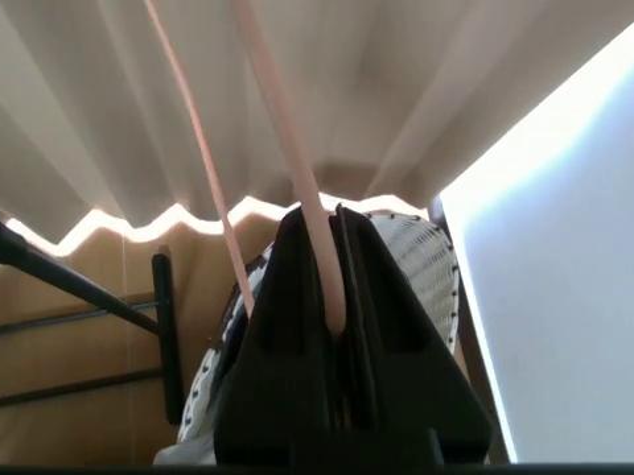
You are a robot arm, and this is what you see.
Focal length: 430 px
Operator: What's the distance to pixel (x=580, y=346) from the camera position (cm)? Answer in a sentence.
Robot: It's 74.5cm away.
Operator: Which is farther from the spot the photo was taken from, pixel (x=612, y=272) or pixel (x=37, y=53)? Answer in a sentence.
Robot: Pixel (x=612, y=272) is deeper.
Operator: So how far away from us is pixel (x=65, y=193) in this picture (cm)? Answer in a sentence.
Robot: It's about 81.8cm away.
